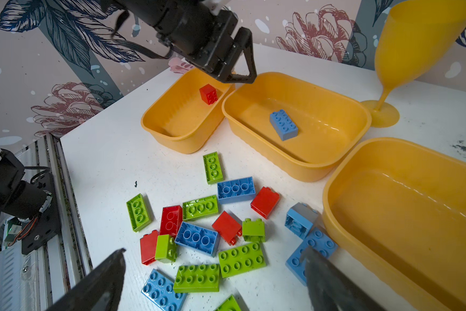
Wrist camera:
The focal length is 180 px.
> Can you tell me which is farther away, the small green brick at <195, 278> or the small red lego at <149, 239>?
small red lego
